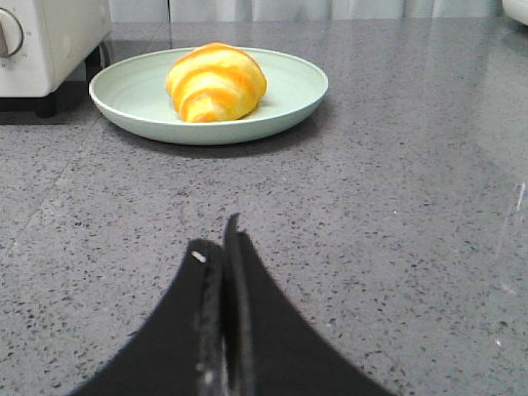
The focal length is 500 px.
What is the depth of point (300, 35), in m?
0.665
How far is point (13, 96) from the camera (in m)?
0.416
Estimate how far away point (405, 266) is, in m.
0.247
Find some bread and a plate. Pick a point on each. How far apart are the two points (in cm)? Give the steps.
Bread: pixel (215, 83), depth ≈ 38.2 cm
Plate: pixel (128, 92), depth ≈ 45.2 cm
Offset in the image plane ≈ 7.7 cm
Depth offset = 45.2 - 38.2 = 7.0 cm
Total distance = √(offset in the image plane² + depth offset²) = √(7.7² + 7.0²) = 10.4 cm
